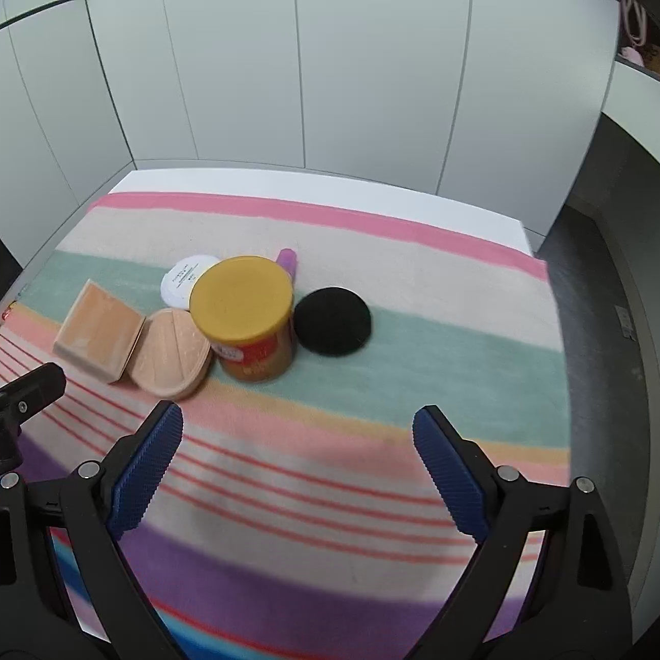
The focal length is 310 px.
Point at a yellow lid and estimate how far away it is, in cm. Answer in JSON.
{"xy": [241, 301], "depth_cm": 16.2}
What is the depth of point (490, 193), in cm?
81.3
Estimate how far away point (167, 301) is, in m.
0.225
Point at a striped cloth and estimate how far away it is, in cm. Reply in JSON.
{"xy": [297, 528], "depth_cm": 14.9}
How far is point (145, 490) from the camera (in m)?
0.078
